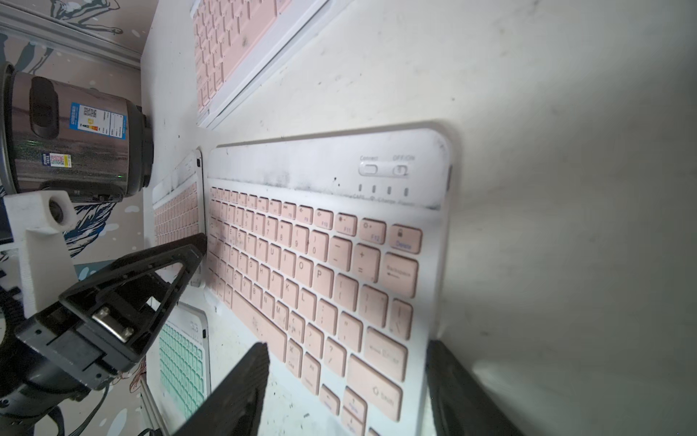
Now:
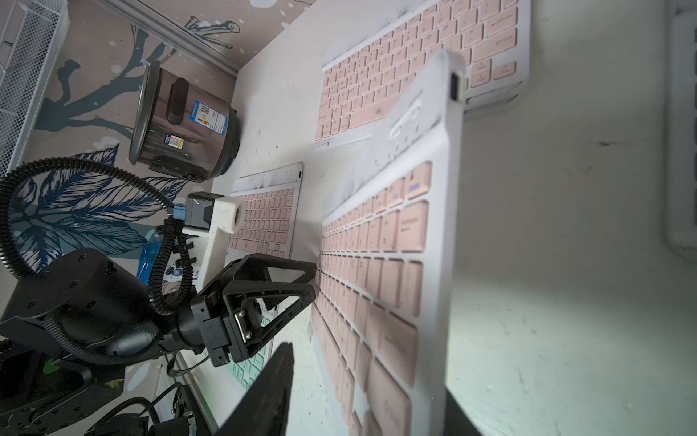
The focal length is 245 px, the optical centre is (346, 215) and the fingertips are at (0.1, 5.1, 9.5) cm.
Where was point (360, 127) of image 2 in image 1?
[233, 75]
